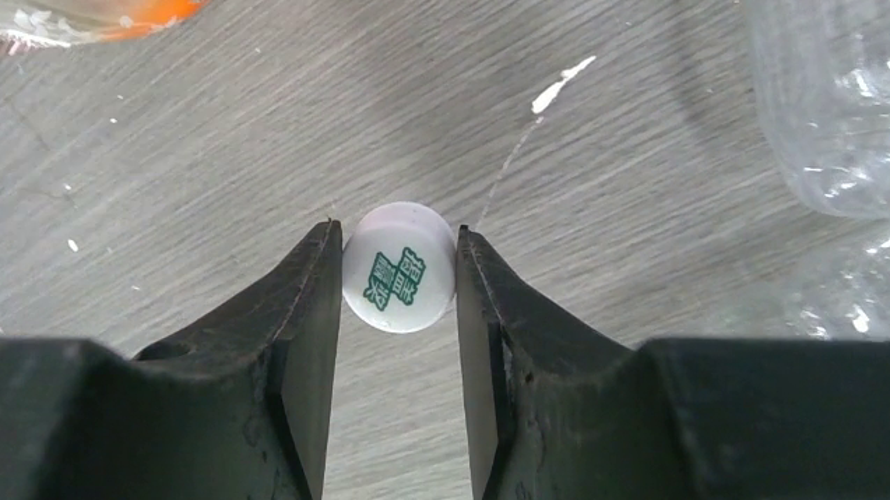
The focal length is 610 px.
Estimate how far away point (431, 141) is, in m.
0.22
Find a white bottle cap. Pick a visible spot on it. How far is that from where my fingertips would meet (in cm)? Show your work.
Where the fingertips would meet: at (398, 243), depth ≈ 14.9 cm
White bottle cap: at (401, 246), depth ≈ 14.2 cm
Ahead = object depth - fingertip depth = 14.2 - 14.9 = -0.7 cm
Right of the fingertips ≈ 0.1 cm
Down from the fingertips ≈ 0.0 cm
Straight-line distance = sqrt(ahead^2 + right^2 + down^2) = sqrt((-0.7)^2 + 0.1^2 + 0.0^2) = 0.7 cm
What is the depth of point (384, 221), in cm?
14.3
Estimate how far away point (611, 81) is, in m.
0.20
